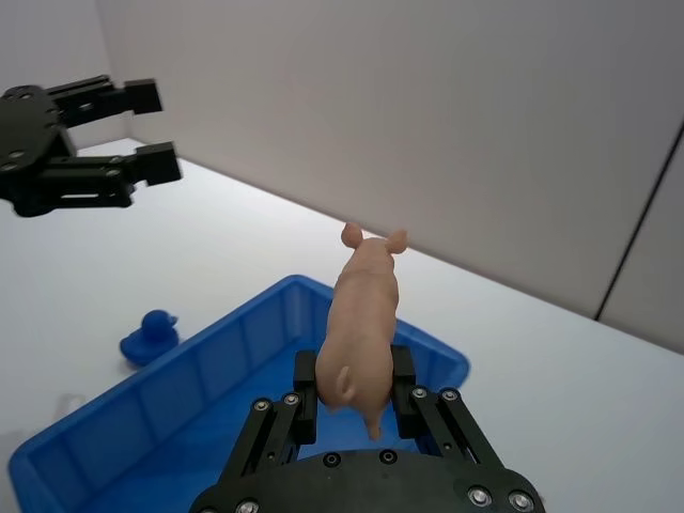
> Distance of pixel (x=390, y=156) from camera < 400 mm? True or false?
false
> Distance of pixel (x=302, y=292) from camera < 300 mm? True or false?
false
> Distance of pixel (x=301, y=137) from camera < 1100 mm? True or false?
true
